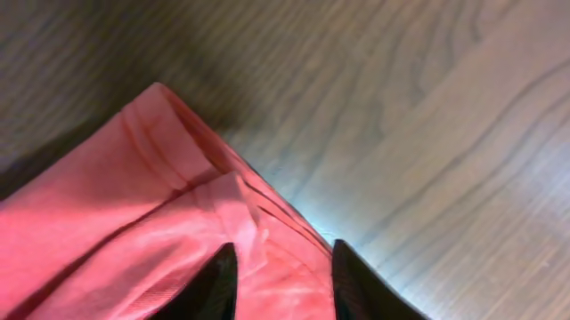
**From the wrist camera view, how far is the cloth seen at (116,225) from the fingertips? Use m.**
0.086

